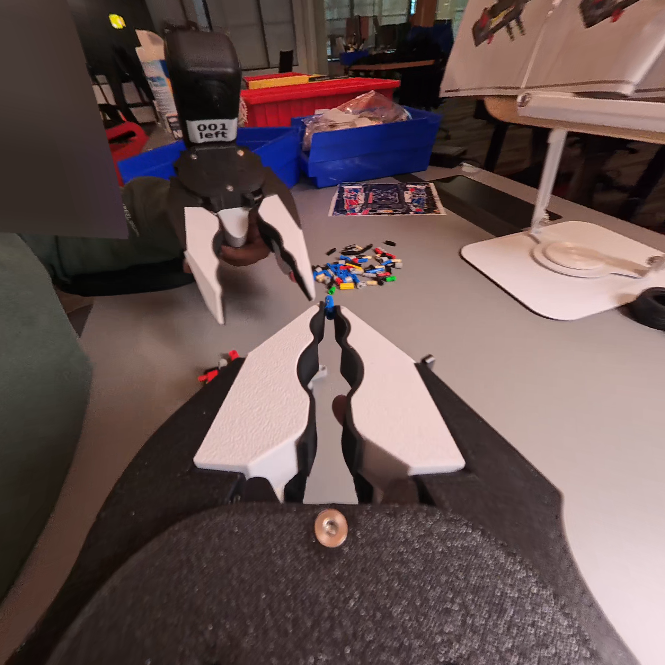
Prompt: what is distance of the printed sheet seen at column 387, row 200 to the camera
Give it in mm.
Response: 542mm.

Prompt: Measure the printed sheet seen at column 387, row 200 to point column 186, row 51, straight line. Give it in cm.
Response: 43.0cm.

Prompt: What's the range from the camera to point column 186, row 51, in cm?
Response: 16.8cm.

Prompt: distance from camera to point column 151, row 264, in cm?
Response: 37.8cm.

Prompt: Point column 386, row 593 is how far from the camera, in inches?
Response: 1.7in.

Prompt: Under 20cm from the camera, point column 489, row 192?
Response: No.

